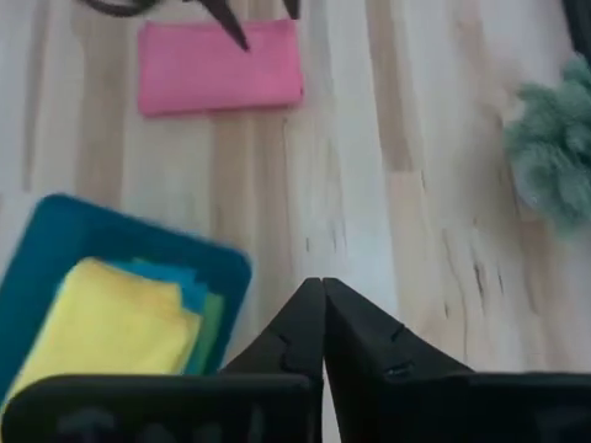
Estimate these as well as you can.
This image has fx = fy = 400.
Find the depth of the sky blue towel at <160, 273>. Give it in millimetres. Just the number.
333
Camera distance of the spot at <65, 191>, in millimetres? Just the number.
386
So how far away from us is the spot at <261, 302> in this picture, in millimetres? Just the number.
370
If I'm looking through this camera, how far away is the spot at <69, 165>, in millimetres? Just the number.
393
